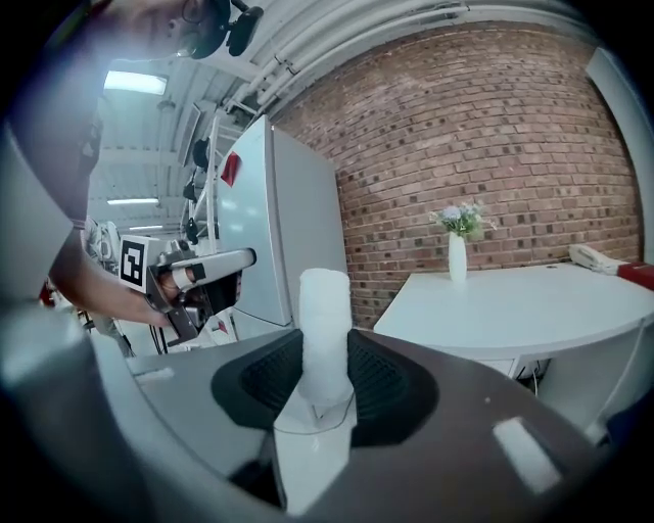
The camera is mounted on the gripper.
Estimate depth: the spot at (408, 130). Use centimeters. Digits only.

67.0

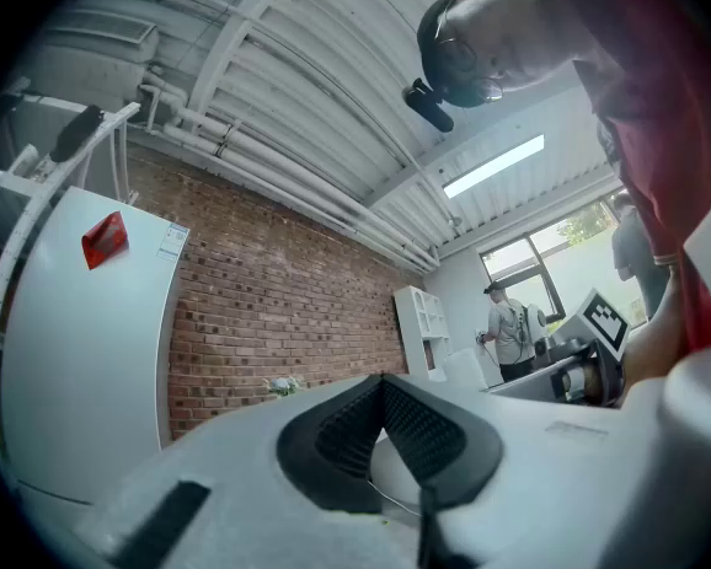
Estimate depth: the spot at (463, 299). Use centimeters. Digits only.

271.4

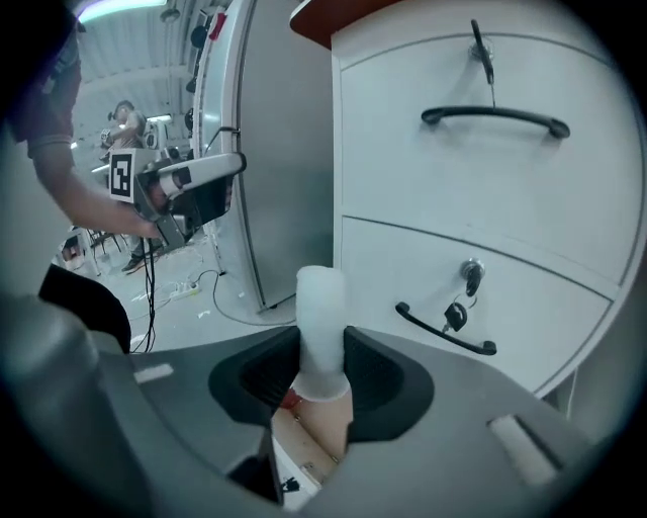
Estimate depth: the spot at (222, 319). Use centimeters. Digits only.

59.0

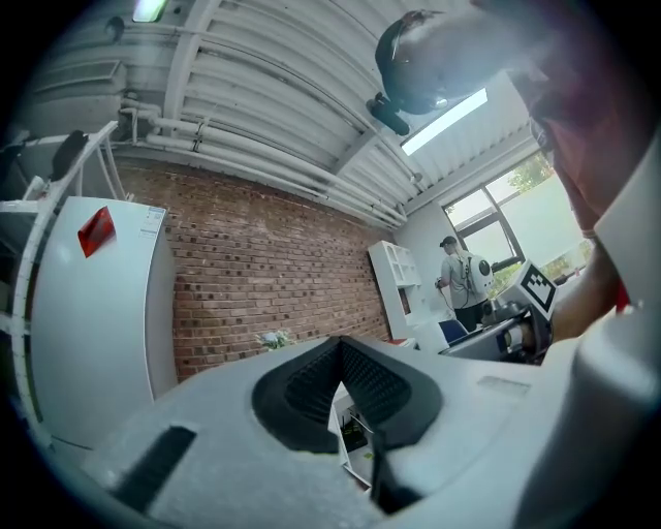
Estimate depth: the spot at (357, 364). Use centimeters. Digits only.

8.7

